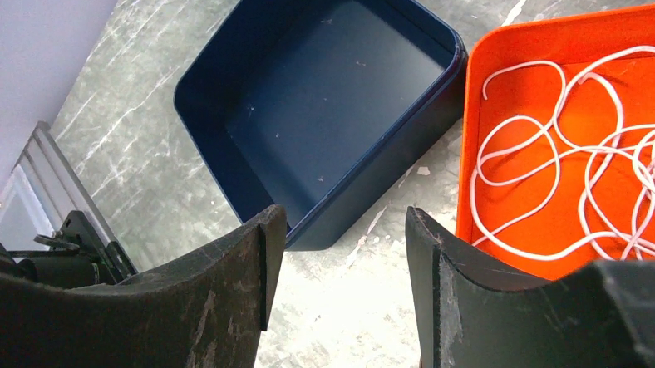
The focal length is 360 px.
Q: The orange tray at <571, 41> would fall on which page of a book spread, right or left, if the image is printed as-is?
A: right
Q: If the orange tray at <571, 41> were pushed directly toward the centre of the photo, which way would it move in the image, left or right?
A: left
